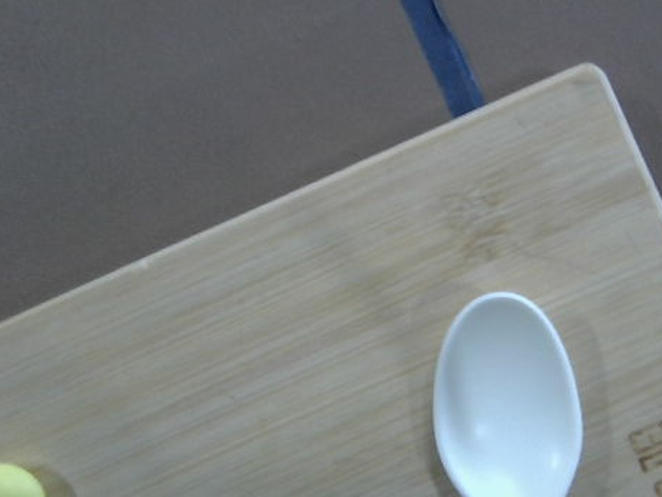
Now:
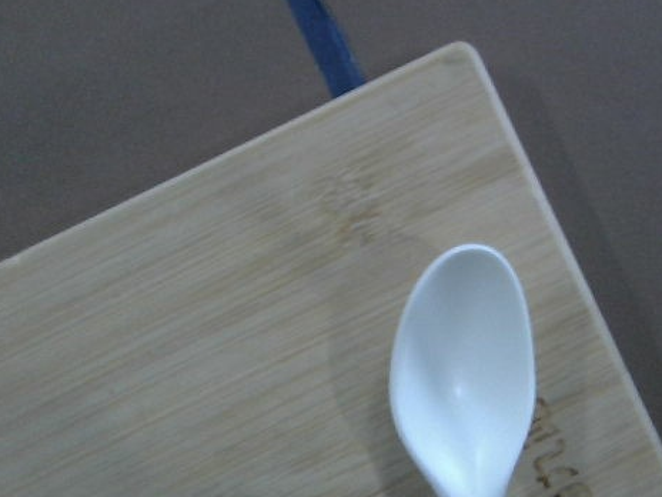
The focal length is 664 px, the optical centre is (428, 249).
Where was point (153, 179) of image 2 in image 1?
[274, 188]
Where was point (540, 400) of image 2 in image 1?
[661, 424]
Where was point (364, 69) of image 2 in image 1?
[484, 85]
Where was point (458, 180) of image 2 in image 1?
[584, 199]
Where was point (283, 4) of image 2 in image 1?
[406, 20]
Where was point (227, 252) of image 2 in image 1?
[353, 263]
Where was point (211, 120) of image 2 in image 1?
[333, 132]
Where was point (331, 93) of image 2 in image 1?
[451, 109]
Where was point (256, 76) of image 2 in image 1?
[378, 90]
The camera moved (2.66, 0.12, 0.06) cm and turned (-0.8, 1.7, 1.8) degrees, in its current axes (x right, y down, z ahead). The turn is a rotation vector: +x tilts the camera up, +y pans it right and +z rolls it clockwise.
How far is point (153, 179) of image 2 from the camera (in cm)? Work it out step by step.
Same point in image 1: (274, 188)
Lens distortion: small
With the camera's turn undone = (274, 188) rotated by (0.8, -1.7, -1.8) degrees = (251, 183)
Shift in x = 251 - 153 = 98 px
Pixels from centre = 251 - 428 = -177 px
Depth = (focal length * move right - pixels from centre * move ahead) / shift = (664 * 2.66 - (-177) * 0.06) / 98 = (1766.24 - (-10.62)) / 98 = 1776.86 / 98 = 18.1 cm
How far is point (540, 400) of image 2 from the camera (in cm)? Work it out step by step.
Same point in image 1: (661, 424)
Lens distortion: small
With the camera's turn undone = (661, 424) rotated by (0.8, -1.7, -1.8) degrees = (643, 405)
Shift in x = 643 - 540 = 103 px
Pixels from centre = 643 - 428 = 215 px
Depth = (focal length * move right - pixels from centre * move ahead) / shift = (664 * 2.66 - 215 * 0.06) / 103 = (1766.24 - 12.9) / 103 = 1753.34 / 103 = 17.0 cm
